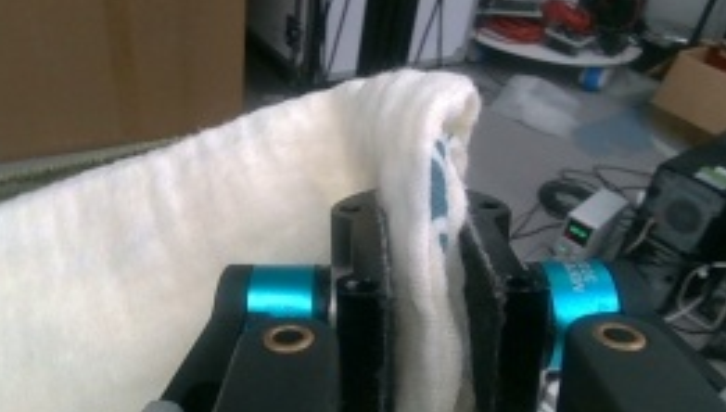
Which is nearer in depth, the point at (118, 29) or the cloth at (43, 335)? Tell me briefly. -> The cloth at (43, 335), by the look of it.
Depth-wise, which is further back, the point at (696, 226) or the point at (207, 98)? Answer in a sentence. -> The farther one is the point at (207, 98).
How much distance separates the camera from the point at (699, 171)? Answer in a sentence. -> I'd say 1.37 m.
